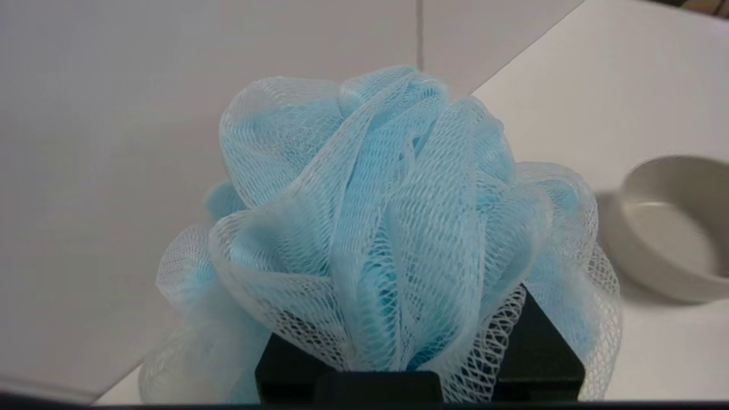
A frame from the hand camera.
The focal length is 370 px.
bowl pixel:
(672, 227)
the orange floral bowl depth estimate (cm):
Not in the image.
